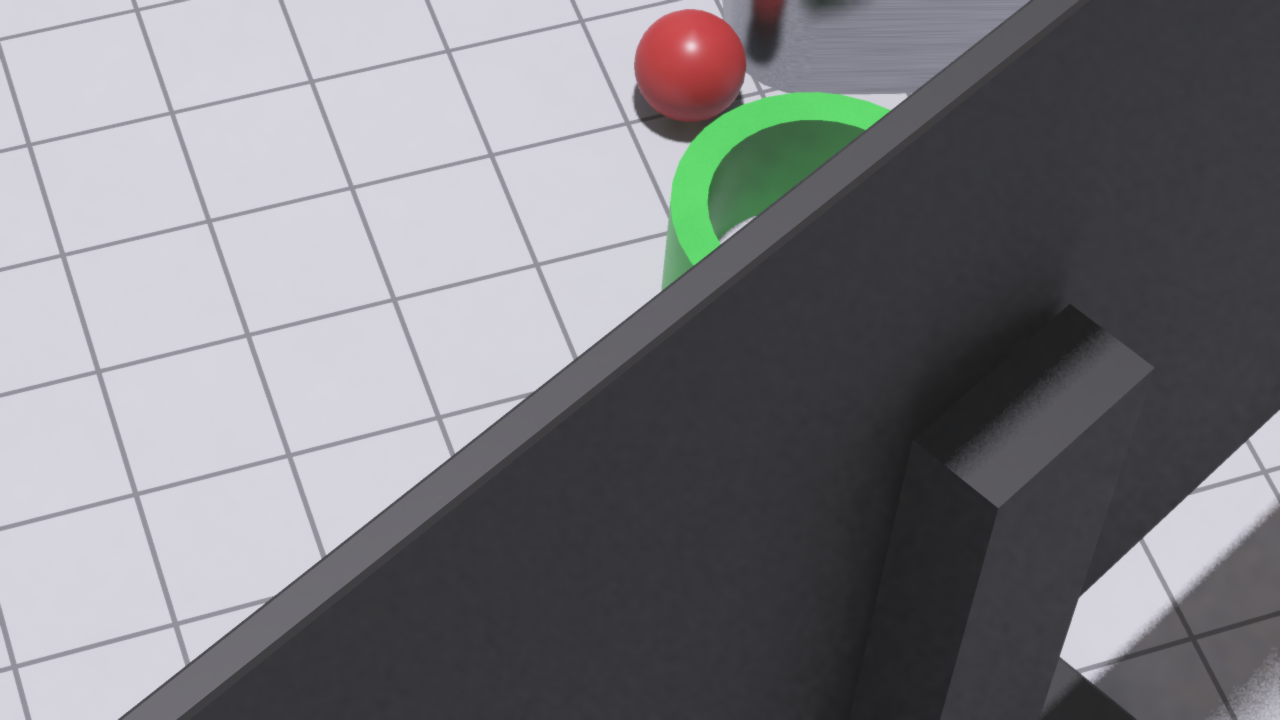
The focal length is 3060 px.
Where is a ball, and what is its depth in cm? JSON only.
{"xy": [690, 65], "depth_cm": 106.5}
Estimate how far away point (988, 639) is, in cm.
73.1
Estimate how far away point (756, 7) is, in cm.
108.2
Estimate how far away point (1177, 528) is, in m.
1.005
